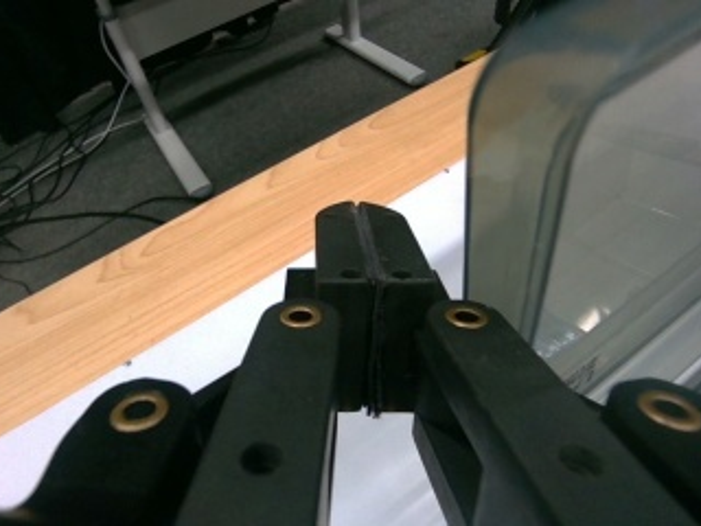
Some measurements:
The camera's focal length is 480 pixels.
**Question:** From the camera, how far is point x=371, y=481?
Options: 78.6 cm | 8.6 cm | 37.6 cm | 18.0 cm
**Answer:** 18.0 cm

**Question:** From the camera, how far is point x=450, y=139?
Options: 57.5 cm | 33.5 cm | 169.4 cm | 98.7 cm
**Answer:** 33.5 cm

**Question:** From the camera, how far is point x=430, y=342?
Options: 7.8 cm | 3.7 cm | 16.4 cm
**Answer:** 7.8 cm

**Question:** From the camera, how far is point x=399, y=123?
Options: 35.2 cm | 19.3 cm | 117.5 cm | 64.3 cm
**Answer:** 35.2 cm

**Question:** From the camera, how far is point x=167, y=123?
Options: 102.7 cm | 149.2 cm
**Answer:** 149.2 cm

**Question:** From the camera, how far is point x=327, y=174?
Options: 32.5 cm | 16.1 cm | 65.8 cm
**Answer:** 32.5 cm

